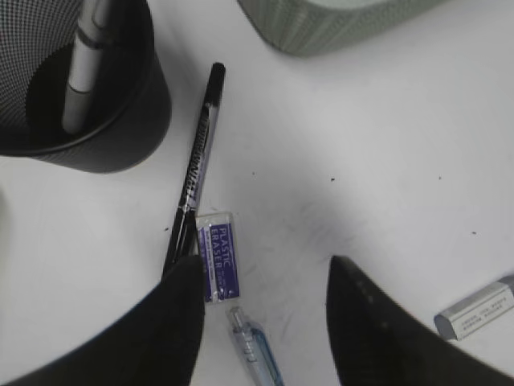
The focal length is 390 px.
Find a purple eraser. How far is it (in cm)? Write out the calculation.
Position in the image: (218, 256)
Opposite edges: (213, 213), (222, 302)
Span in the image = √((222 − 213)² + (302 − 213)²) = 89 px
Physical span ≈ 5.0 cm
Depth = focal length × physical span / span in the image = 390 × 5.0 / 89 = 21.9 cm
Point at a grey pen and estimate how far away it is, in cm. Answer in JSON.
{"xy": [81, 72], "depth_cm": 16.4}
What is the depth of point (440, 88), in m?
0.261
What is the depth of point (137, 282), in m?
0.228
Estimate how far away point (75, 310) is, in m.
0.222
